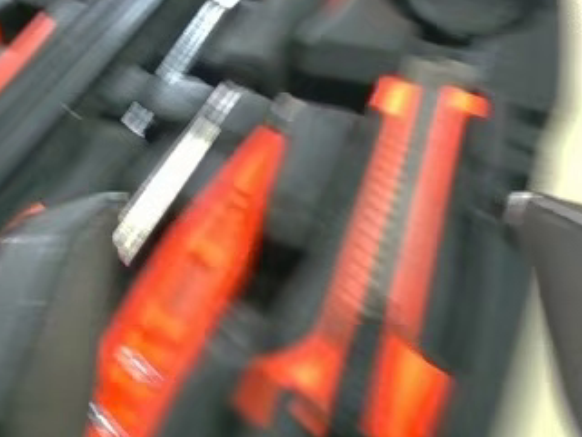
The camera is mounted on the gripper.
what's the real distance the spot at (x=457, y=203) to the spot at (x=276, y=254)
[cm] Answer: 4.7 centimetres
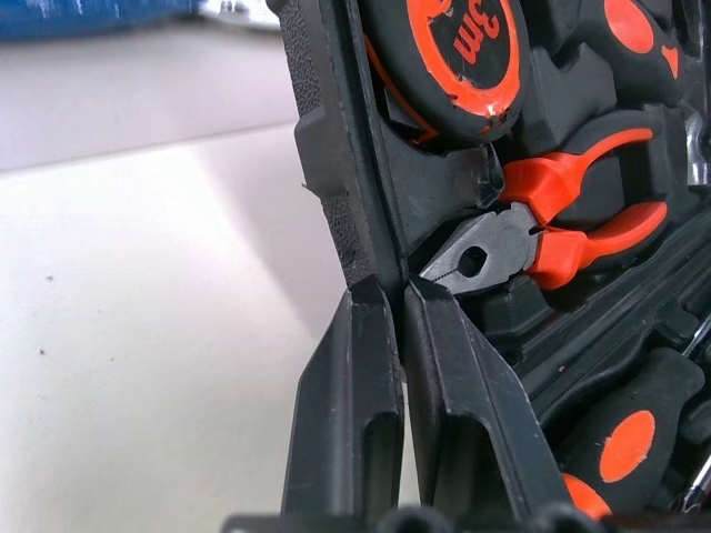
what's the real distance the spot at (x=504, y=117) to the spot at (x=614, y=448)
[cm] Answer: 9.0 centimetres
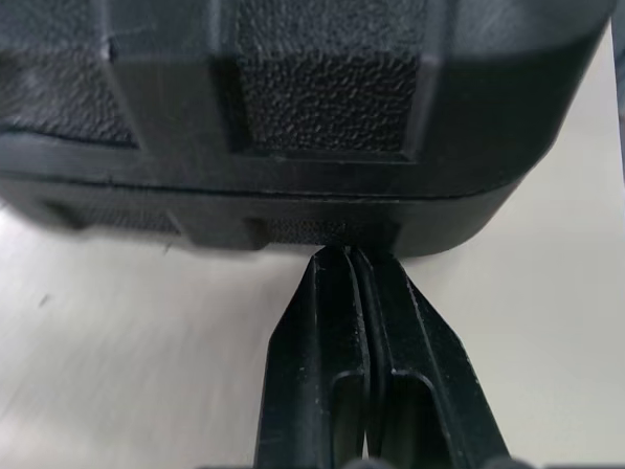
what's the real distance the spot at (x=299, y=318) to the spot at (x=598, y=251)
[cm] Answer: 8.9 centimetres
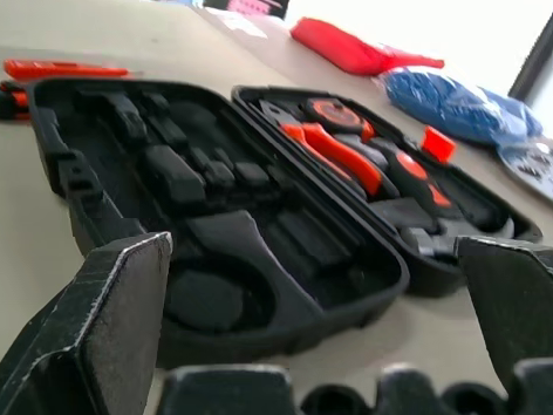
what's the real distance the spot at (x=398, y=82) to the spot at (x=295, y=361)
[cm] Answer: 46.2 centimetres
